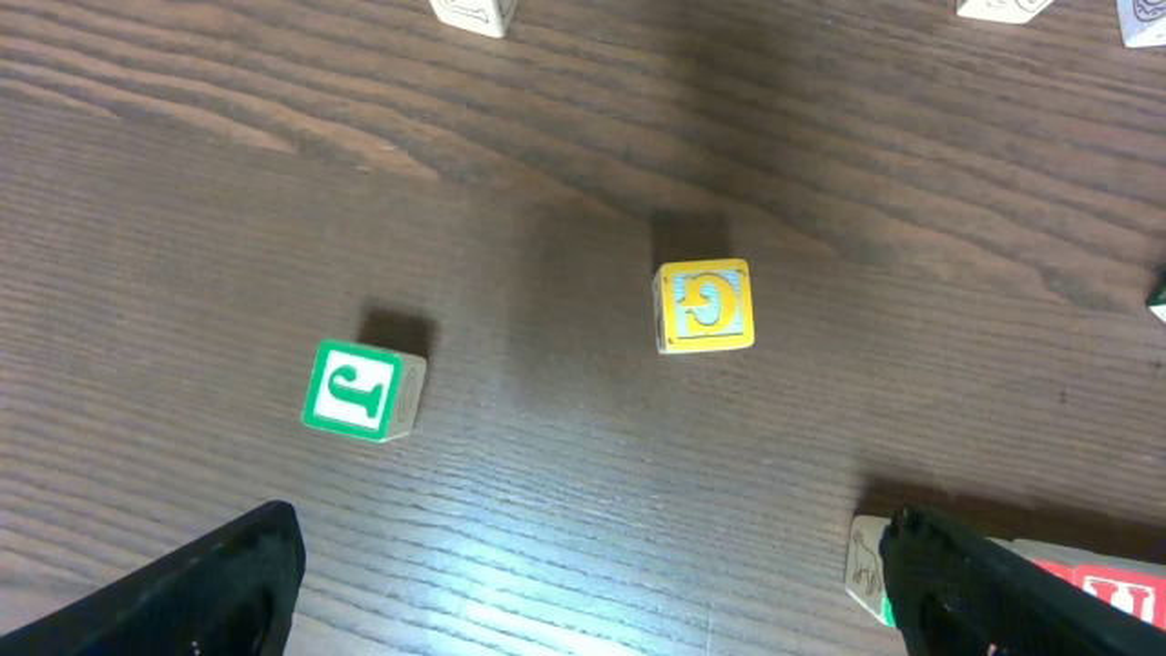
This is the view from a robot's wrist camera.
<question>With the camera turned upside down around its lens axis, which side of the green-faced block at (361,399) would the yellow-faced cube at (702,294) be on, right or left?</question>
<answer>Left.</answer>
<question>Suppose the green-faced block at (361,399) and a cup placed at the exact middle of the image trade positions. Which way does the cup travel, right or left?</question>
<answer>Left.</answer>
